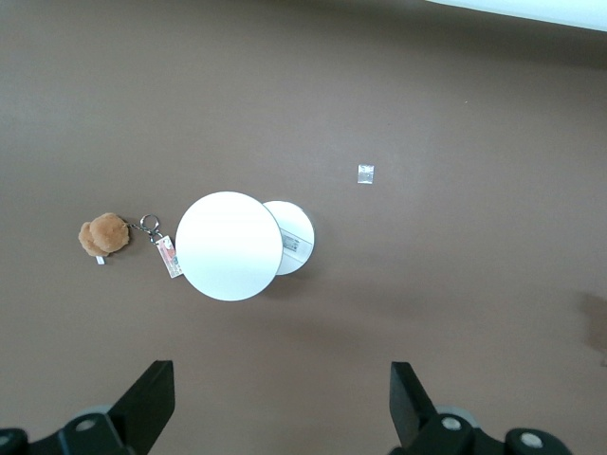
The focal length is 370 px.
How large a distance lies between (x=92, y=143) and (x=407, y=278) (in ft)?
1.891

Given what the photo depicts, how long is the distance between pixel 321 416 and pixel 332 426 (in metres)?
0.025

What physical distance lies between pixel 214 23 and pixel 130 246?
0.398m

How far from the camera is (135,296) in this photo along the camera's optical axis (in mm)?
635

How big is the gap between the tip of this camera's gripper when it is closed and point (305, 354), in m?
0.483

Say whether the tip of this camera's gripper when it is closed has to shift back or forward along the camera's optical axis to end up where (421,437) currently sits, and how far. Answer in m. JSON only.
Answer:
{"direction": "back", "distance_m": 0.065}

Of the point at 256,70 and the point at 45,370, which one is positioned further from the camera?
the point at 45,370

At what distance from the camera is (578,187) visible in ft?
1.903

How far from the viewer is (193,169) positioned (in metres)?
0.613

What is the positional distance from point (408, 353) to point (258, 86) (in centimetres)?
50.6

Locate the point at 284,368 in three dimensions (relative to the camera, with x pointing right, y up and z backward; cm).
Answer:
(-3.8, -23.4, -62.9)

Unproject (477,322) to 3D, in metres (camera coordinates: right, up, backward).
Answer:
(0.283, -0.151, -0.604)

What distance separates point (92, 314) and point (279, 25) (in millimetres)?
585

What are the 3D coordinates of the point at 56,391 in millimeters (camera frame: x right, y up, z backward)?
(-450, -289, -656)

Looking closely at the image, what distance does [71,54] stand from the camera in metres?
0.611

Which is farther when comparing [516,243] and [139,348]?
[139,348]

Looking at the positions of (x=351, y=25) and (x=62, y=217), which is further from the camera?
(x=62, y=217)

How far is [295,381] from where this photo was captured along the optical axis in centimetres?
62.9

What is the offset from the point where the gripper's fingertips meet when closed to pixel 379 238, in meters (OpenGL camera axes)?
(0.131, 0.051, -0.440)

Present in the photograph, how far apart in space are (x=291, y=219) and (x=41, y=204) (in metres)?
0.442

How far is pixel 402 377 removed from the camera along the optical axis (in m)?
0.133

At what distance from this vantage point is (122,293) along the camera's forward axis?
2.085 feet

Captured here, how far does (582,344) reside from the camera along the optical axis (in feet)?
1.959

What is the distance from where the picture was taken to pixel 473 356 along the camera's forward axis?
60.9cm

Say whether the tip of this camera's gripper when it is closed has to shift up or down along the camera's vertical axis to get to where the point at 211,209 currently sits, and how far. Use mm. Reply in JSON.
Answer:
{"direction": "up", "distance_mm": 86}
